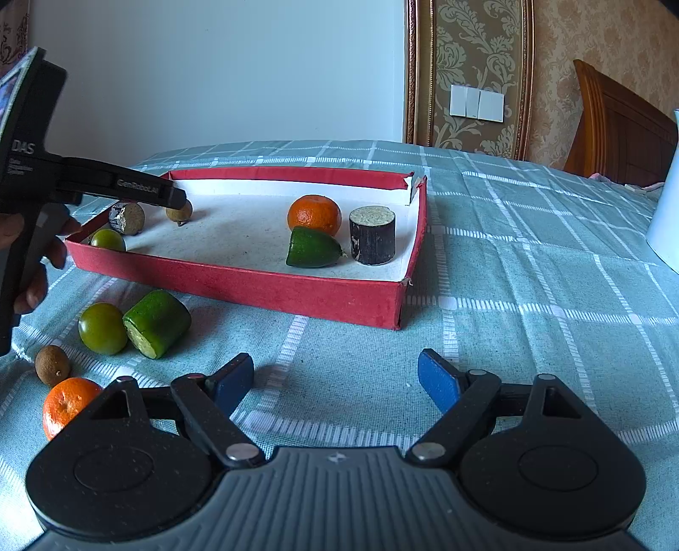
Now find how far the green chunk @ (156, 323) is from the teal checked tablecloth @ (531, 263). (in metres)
0.288 m

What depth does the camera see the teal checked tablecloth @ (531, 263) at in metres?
0.242 m

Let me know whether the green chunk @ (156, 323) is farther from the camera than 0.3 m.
no

